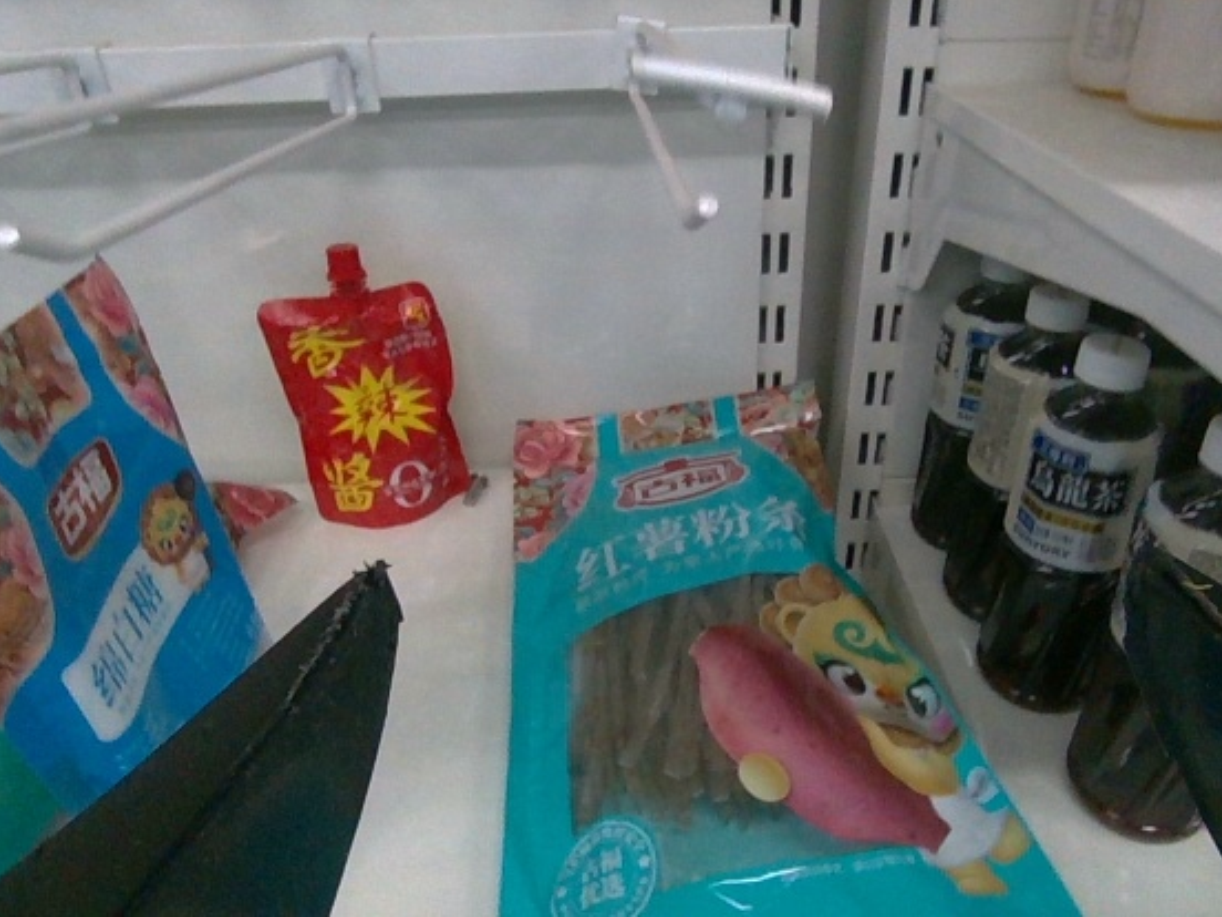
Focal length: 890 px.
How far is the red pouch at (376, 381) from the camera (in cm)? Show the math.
True size ≈ 9.5 cm
Edges: (292, 408), (451, 358)
Size in the image = √((451 − 292)² + (408 − 358)²) = 167 px
Distance from the camera = focal length × true size ÷ size in the image = 890 × 9.5 ÷ 167 = 50.6 cm
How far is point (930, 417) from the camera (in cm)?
58.5
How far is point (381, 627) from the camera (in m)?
0.09
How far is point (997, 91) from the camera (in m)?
0.49
